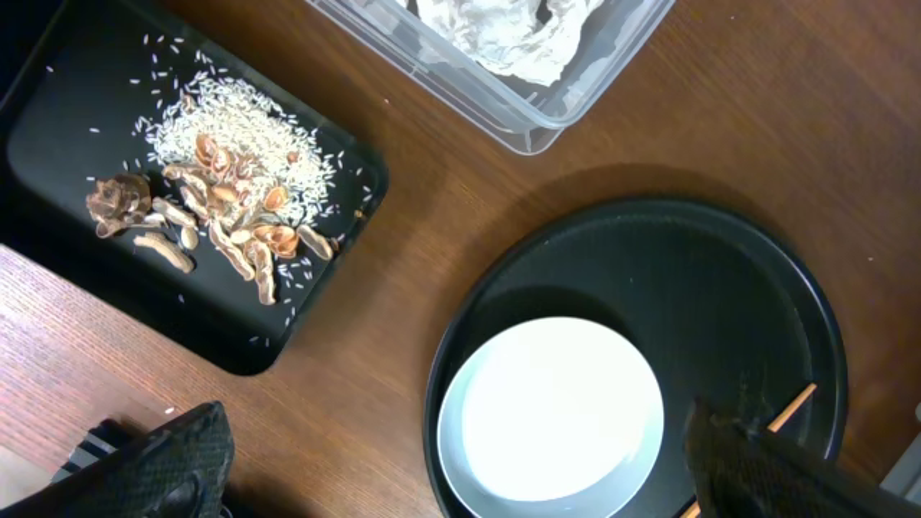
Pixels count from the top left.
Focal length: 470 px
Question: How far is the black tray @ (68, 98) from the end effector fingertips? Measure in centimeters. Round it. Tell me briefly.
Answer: Around 39 centimetres, I'd say.

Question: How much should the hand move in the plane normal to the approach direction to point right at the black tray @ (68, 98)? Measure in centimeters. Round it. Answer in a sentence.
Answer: Shift 28 centimetres left and 3 centimetres up.

